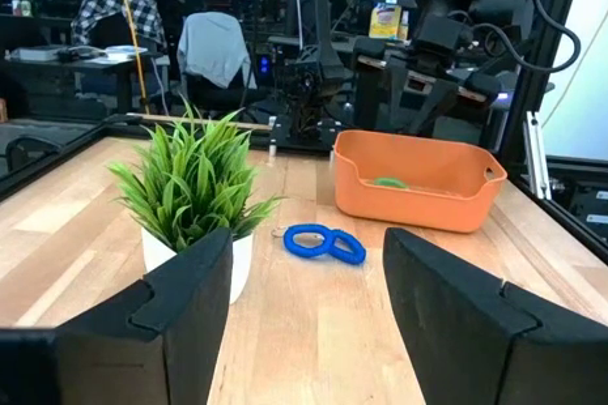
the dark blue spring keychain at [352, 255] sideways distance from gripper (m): 0.072 right
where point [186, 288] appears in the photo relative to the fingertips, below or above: below
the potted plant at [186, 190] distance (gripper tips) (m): 0.196
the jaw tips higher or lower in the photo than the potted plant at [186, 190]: lower
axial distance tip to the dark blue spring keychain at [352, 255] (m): 0.293
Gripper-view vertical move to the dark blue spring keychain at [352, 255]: down
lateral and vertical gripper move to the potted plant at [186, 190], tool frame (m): 0.070 left, then 0.054 down
